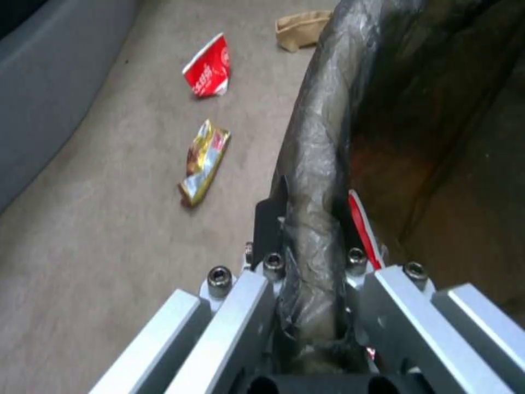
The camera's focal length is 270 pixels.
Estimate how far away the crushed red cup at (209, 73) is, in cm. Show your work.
Actual span ≈ 14.1 cm
Opposite edges: (192, 90), (228, 56)
Span in pixels = √((228 − 192)² + (90 − 56)²) = 50 px
Depth = focal length × actual span ÷ span in pixels = 270 × 14.1 ÷ 50 = 76.1 cm
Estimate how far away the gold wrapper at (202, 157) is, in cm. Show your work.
Actual span ≈ 17.2 cm
Opposite edges: (183, 203), (216, 127)
Span in pixels = √((216 − 183)² + (203 − 127)²) = 83 px
Depth = focal length × actual span ÷ span in pixels = 270 × 17.2 ÷ 83 = 56.0 cm
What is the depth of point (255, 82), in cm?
78.6
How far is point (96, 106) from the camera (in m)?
0.699
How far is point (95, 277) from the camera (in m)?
0.467
